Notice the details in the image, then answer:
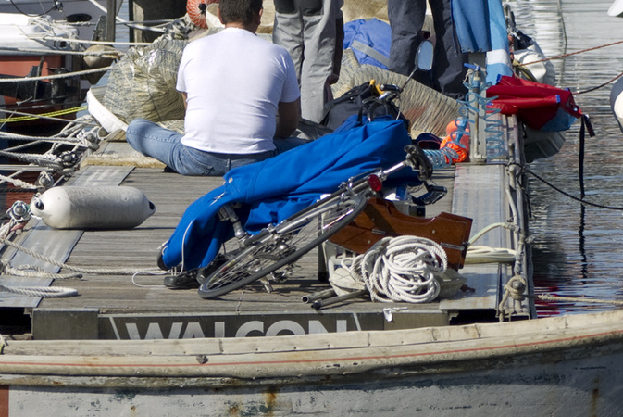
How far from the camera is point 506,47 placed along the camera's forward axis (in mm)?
20492

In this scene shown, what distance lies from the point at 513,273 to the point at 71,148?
6.26 metres

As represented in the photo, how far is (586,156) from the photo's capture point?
23409mm

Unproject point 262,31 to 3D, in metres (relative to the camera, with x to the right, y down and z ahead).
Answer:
(-0.30, -1.07, 21.30)

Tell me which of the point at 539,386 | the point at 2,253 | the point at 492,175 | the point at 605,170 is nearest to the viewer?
the point at 539,386

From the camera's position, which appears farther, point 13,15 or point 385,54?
point 13,15

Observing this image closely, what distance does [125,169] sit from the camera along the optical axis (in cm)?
1696

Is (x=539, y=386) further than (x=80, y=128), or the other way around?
(x=80, y=128)

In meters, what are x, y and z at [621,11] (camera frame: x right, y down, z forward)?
(2.38, -1.51, 27.16)

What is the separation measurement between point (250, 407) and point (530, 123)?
8.19 metres

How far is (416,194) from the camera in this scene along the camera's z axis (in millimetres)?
14705

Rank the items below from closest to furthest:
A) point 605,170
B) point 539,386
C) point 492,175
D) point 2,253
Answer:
1. point 539,386
2. point 2,253
3. point 492,175
4. point 605,170

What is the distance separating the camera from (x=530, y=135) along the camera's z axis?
20118 mm

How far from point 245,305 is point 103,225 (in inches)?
81.4

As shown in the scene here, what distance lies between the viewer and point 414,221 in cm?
1263

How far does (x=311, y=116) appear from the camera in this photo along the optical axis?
54.3ft

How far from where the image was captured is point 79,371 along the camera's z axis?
11273 mm

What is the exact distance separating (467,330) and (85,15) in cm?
1649

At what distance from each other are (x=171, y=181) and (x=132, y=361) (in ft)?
17.3

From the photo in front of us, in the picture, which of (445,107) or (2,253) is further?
(445,107)

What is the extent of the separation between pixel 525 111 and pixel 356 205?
704 cm

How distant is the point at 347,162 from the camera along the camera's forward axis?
12.6 m

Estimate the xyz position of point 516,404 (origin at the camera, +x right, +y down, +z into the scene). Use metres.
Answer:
(0.67, 0.64, 11.58)
